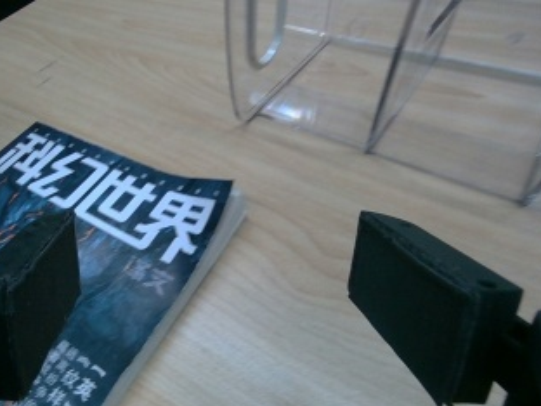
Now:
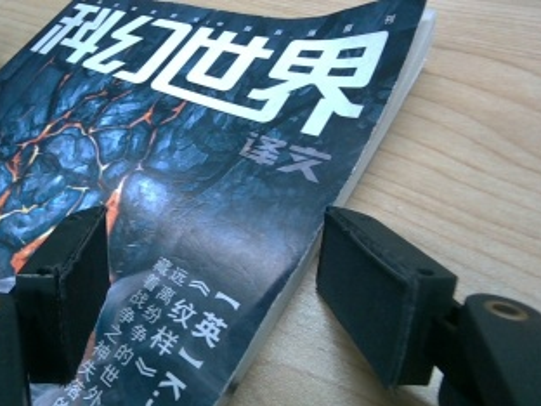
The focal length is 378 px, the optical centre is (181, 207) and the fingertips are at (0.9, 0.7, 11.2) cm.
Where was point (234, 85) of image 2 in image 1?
[128, 219]
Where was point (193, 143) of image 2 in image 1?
[95, 259]
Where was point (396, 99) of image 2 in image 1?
[215, 244]
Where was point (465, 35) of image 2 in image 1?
[273, 197]
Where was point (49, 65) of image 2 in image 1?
[3, 183]
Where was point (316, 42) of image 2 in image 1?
[181, 196]
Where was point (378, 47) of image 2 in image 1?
[209, 209]
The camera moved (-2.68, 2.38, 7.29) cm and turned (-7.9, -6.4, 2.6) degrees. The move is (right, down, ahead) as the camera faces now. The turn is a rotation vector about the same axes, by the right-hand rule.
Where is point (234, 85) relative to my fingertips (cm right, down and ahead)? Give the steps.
Same point in image 1: (128, 219)
Lens distortion: small
Corrected for the turn = (128, 219) rotated by (7.9, 6.4, -2.6) degrees = (170, 168)
Parallax in y = 168 - 85 = 83 px
Pixels from centre = 168 - 207 = -39 px
Depth = (focal length * move down - pixels from centre * move ahead) / parallax = (378 * 2.38 - (-39) * 7.29) / 83 = (899.64 - (-284.31)) / 83 = 1183.95 / 83 = 14.3 cm
Right of the camera = (x - centre x) * depth / focal length = (234 - 181) * 14.3 / 378 = 2.0 cm
Down from the camera = (y - centre y) * depth / focal length = (85 - 207) * 14.3 / 378 = -4.6 cm
Offset = (right, down, depth) - fingertips = (2.0, -4.6, 14.3) - (0.9, 0.7, 11.2) = (1.1, -5.3, 3.1) cm
Would the fingertips close on that exact spot? no
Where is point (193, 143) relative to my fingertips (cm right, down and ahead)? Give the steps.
Same point in image 1: (95, 259)
Lens distortion: small
Corrected for the turn = (95, 259) rotated by (7.9, 6.4, -2.6) degrees = (140, 209)
Parallax in y = 209 - 143 = 66 px
Pixels from centre = 209 - 207 = 2 px
Depth = (focal length * move down - pixels from centre * move ahead) / parallax = (378 * 2.38 - 2 * 7.29) / 66 = (899.64 - 14.58) / 66 = 885.06 / 66 = 13.4 cm
Right of the camera = (x - centre x) * depth / focal length = (193 - 181) * 13.4 / 378 = 0.4 cm
Down from the camera = (y - centre y) * depth / focal length = (143 - 207) * 13.4 / 378 = -2.3 cm
Offset = (right, down, depth) - fingertips = (0.4, -2.3, 13.4) - (0.9, 0.7, 11.2) = (-0.5, -3.0, 2.2) cm
Would the fingertips close on that exact spot? no
